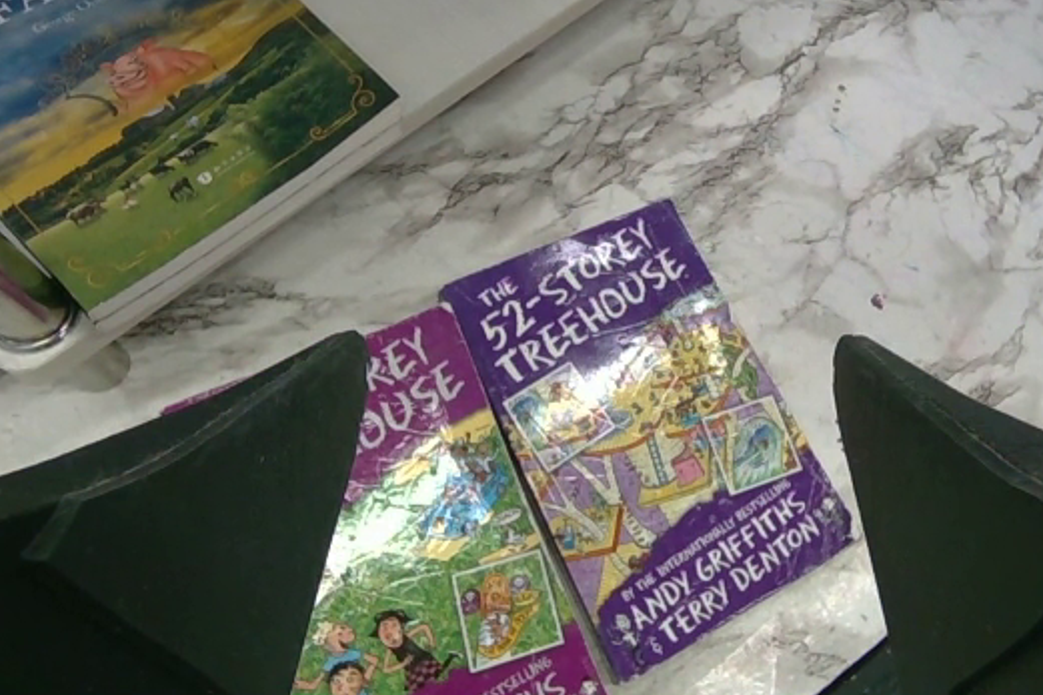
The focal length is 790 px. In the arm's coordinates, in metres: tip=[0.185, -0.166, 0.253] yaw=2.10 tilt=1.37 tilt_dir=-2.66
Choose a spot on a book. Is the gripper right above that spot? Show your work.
Book: pixel (683, 493)
Where the gripper would land: (513, 529)
Offset right in the image ~ 0.078 m
Offset up in the image ~ 0.020 m
Image right, in the arm's axes = (cos(yaw), sin(yaw)) = (cos(2.10), sin(2.10)) = (-0.505, 0.863)
Image up, in the arm's axes = (-sin(yaw), cos(yaw)) = (-0.863, -0.505)
Move = offset right * image right + offset up * image up = 0.078 * (-0.505, 0.863) + 0.020 * (-0.863, -0.505) = (-0.057, 0.057) m
Goal = tip + move = (0.185, -0.166) + (-0.057, 0.057) = (0.128, -0.109) m
Length of the move = sqrt((-0.057)**2 + 0.057**2) = 0.081 m
Lined up (within 0.02 m)? 0.081 >= 0.02, so no
